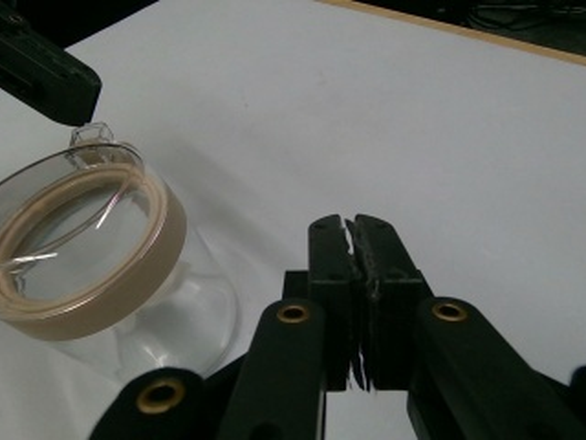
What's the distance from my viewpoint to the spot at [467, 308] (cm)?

6.9 centimeters

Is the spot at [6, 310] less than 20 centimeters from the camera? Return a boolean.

true

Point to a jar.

[83, 257]

